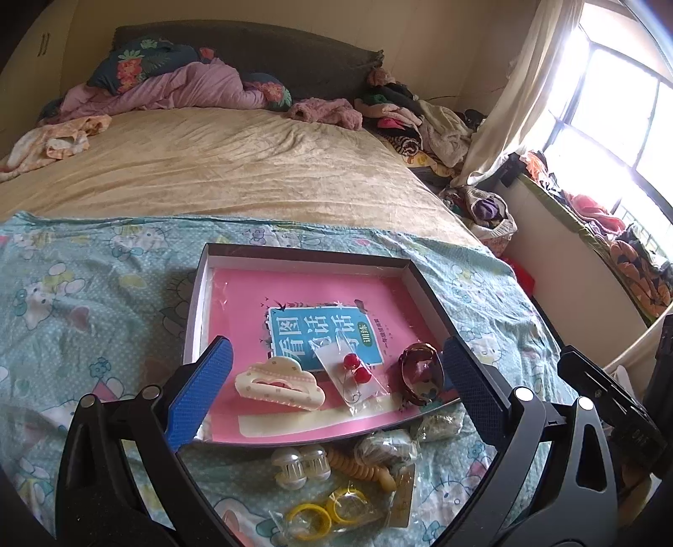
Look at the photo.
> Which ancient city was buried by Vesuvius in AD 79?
Pompeii
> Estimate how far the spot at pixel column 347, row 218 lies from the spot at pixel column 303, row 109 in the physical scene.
0.945 m
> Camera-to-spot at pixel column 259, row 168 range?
0.578 m
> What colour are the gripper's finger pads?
Blue
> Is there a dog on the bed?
No, there is no dog on the bed.
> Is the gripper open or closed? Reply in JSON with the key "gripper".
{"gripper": "open"}
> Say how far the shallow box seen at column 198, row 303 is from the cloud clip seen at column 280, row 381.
0.118 m
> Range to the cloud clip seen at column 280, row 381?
0.201 m
